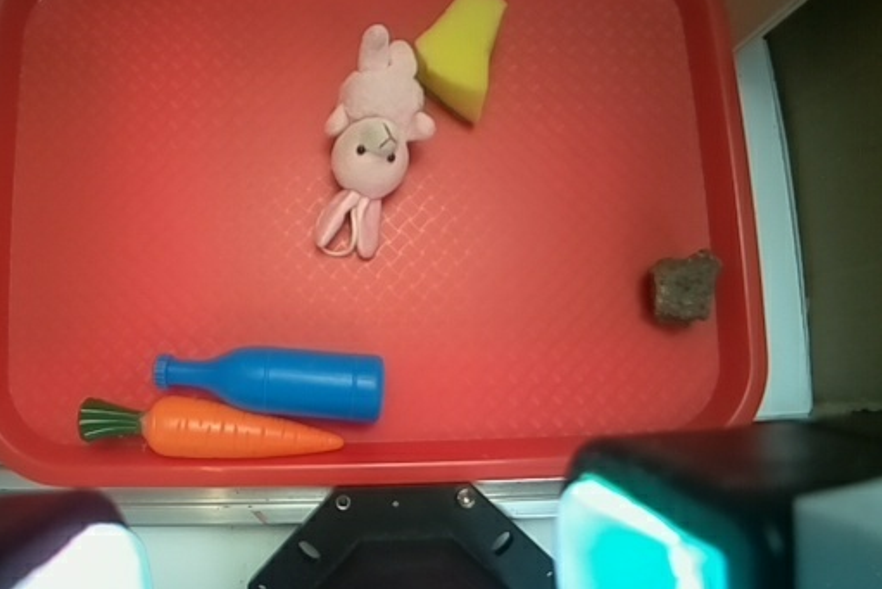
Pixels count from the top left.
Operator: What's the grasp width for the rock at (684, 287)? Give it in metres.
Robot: 0.032 metres
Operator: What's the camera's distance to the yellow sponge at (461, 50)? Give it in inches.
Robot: 11.0 inches
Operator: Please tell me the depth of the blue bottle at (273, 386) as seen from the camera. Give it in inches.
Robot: 10.6 inches
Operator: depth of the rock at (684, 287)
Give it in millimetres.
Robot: 274 millimetres
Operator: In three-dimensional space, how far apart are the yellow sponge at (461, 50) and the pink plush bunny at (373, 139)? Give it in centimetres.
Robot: 6.5 centimetres
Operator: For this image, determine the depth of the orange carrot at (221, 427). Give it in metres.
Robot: 0.271 metres
